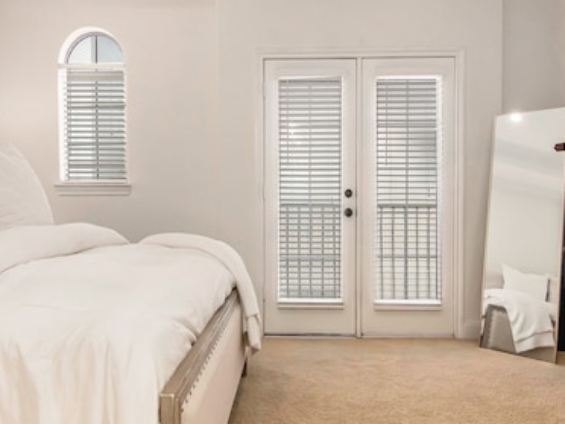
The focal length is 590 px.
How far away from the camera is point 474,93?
4159 mm

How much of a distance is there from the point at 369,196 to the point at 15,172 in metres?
2.34

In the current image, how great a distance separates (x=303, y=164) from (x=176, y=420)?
3.04 meters

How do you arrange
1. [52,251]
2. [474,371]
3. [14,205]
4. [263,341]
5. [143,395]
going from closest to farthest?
[143,395], [52,251], [14,205], [474,371], [263,341]

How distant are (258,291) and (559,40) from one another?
276cm

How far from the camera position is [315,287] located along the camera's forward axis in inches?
167

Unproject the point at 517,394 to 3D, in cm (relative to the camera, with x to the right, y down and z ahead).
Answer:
(118, 92, 299)

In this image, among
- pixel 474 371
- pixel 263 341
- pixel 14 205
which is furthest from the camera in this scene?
pixel 263 341

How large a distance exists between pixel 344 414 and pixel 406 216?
1855mm

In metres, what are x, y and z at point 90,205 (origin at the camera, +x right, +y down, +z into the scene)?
(-1.42, -0.04, 4.35)

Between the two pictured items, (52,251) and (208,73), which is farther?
(208,73)

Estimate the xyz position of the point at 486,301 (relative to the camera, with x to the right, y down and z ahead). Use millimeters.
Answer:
(1371, 604, 4006)

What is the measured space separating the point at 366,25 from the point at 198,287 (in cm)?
278

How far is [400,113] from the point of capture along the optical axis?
4.21m

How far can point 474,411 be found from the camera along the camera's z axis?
108 inches

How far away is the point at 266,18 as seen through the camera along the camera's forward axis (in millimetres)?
4205

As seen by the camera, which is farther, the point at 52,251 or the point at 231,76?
the point at 231,76

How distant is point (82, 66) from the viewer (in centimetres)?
437

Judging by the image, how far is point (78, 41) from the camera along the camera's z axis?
14.6 feet

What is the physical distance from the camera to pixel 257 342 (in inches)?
111

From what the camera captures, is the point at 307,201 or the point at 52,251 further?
the point at 307,201

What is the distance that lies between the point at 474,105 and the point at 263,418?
267cm

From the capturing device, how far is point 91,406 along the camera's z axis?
129cm
